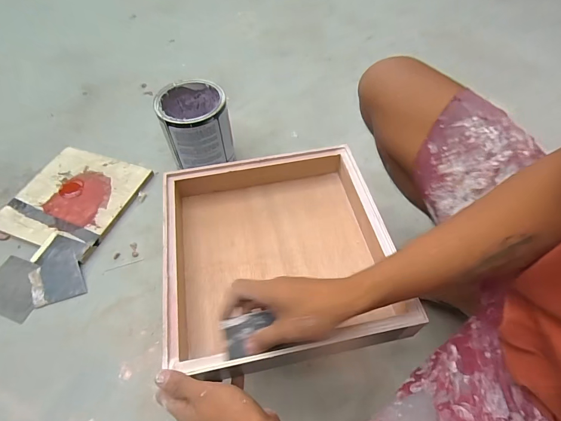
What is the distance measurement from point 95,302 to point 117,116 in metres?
0.652

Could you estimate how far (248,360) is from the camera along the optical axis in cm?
37.9

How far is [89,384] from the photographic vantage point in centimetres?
60.8

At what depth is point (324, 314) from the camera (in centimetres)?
34.8

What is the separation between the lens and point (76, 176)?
2.915 ft

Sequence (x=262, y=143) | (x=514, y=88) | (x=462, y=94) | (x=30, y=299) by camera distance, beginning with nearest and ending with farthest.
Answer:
(x=462, y=94)
(x=30, y=299)
(x=262, y=143)
(x=514, y=88)

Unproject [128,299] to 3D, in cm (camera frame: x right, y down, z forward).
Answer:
(-31.8, 18.6, 70.7)

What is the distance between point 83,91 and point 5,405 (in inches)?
35.86

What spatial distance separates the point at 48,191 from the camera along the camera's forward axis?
86.5 centimetres

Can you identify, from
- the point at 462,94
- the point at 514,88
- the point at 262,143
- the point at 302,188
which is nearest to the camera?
the point at 462,94

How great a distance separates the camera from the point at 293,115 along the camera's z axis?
1007 mm

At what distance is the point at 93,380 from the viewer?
61.2 centimetres

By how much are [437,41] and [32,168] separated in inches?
56.77

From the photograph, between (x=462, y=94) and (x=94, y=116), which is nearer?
(x=462, y=94)

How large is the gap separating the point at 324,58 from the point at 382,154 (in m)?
0.823

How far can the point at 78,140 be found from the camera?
1020 mm

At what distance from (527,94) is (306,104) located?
2.481ft

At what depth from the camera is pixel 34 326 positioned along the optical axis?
67.5 cm

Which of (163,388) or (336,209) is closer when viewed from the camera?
(163,388)

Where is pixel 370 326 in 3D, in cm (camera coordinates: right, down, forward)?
(10.7, 13.8, 40.0)

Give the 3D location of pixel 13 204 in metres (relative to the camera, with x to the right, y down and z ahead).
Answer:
(-0.671, -0.016, 0.846)

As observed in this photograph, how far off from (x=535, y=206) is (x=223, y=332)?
348 millimetres
